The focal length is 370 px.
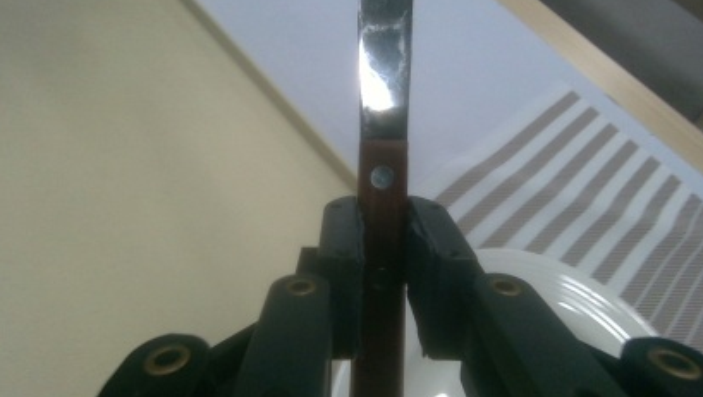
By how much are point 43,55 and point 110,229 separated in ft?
0.478

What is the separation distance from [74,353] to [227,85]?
0.194m

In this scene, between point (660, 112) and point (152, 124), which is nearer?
point (152, 124)

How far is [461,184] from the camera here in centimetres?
28.5

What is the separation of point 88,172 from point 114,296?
0.081m

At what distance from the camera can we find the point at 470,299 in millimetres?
71

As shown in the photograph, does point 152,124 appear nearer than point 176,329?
No

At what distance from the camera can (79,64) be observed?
0.856 ft

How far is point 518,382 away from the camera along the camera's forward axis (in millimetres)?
51

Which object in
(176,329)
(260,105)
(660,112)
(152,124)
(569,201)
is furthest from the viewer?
(660,112)

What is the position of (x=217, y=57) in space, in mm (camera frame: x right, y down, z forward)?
(-104, -109, 288)

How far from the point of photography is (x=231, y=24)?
31.3cm

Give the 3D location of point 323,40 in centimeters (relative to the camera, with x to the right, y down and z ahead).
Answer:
(-2.4, -13.8, 32.7)

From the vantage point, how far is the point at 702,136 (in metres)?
0.412

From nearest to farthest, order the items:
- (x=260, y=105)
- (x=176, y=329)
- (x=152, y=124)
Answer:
(x=176, y=329) → (x=152, y=124) → (x=260, y=105)

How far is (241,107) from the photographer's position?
0.893 feet

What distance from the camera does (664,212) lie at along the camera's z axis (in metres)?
0.317

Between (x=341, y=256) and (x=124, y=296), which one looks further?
(x=124, y=296)

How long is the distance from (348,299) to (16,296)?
212 mm

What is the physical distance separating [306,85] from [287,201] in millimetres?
108

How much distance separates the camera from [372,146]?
9.2 cm

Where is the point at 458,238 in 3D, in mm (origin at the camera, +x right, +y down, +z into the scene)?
(23, 9, 81)

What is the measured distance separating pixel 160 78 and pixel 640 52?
2334 mm
